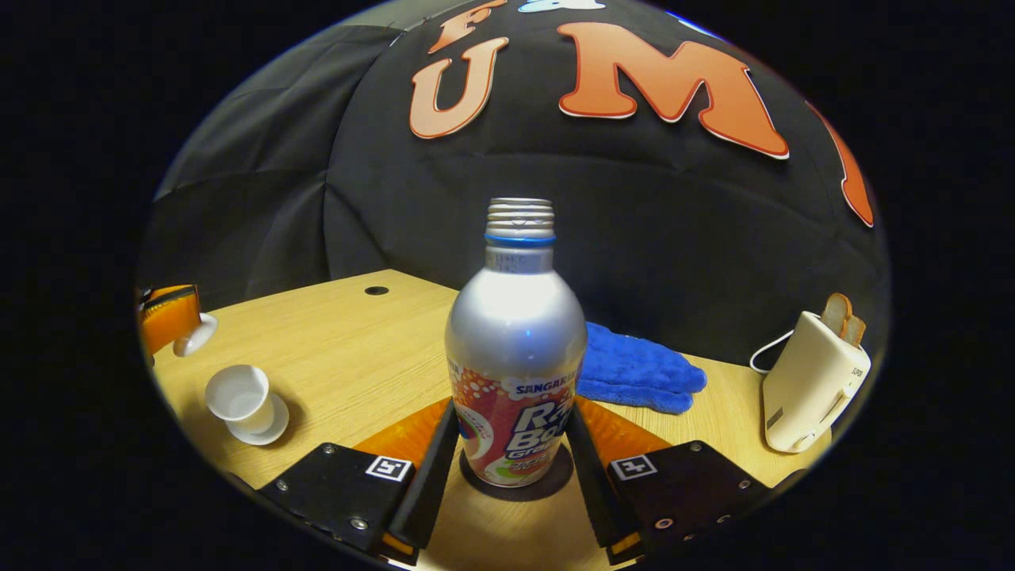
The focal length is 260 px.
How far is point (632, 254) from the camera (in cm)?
37.3
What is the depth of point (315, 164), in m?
0.56
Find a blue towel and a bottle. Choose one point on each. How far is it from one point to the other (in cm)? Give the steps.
Blue towel: at (636, 373), depth ≈ 25.0 cm
Bottle: at (516, 334), depth ≈ 8.1 cm
Gap across the image ≈ 16.6 cm
Depth gap = 25.0 − 8.1 = 16.9 cm
Distance = √(gap across the image² + depth gap²) = √(16.6² + 16.9²) = 23.7 cm
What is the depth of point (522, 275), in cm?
8.8
